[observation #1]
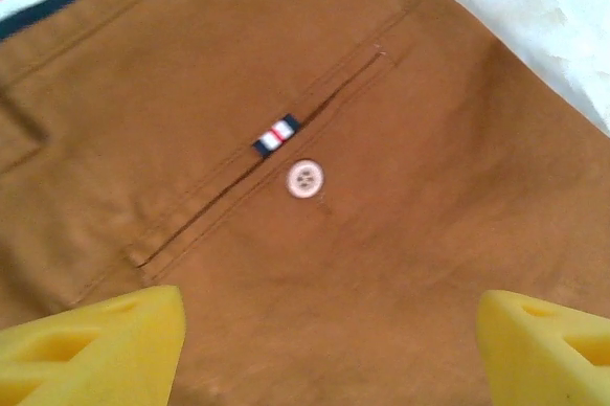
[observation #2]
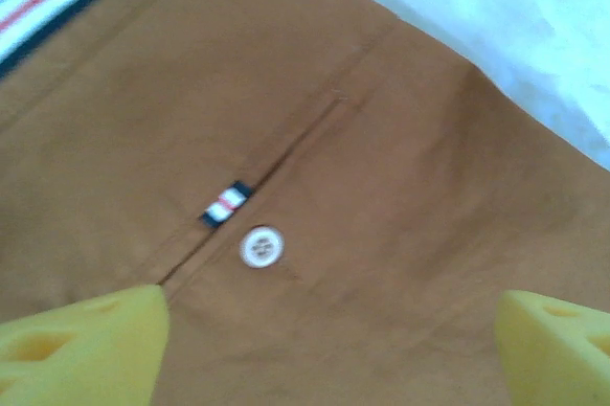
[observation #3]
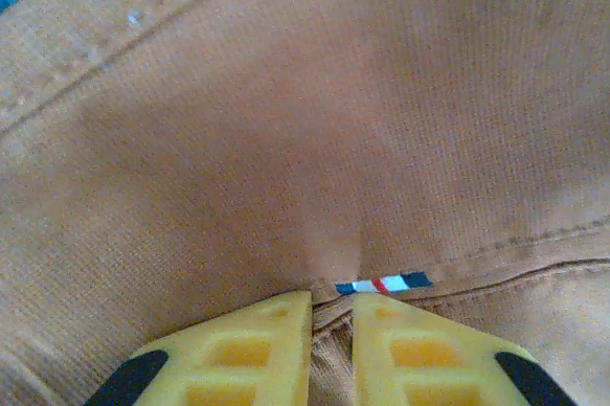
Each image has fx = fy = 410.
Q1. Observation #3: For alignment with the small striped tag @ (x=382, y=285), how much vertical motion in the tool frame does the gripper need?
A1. 0.9cm up

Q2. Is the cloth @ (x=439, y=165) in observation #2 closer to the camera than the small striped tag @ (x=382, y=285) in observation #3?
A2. no

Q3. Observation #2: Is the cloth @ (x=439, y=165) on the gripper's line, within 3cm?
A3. no

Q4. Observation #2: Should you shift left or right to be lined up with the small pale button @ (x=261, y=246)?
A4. left

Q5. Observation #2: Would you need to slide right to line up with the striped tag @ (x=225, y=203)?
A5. no

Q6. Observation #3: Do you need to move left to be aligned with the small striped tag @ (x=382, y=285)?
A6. no

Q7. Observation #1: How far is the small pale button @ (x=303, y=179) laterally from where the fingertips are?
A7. 1.1cm to the left

